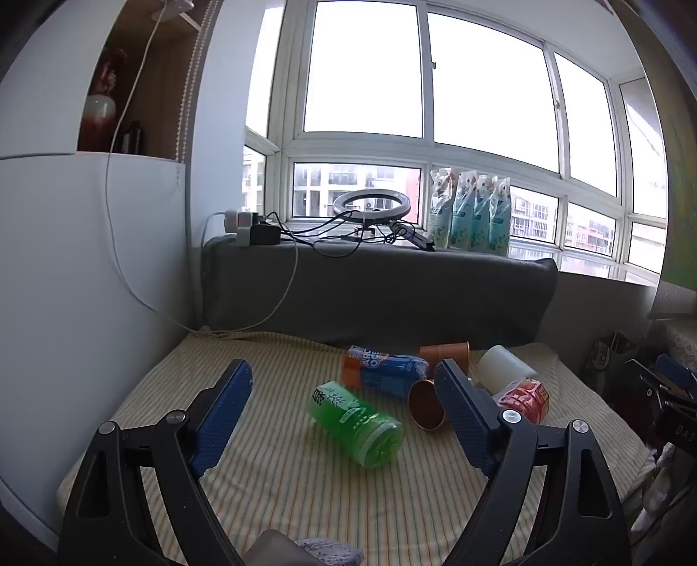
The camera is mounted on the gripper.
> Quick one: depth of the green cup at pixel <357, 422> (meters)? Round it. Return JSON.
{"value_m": 0.26}
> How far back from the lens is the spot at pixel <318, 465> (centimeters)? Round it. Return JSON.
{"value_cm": 26}
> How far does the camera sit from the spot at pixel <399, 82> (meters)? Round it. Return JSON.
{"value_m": 1.04}
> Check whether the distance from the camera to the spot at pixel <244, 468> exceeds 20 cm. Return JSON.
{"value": true}
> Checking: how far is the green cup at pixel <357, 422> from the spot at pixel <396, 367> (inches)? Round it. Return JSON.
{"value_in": 5}
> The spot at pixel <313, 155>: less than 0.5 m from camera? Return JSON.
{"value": false}
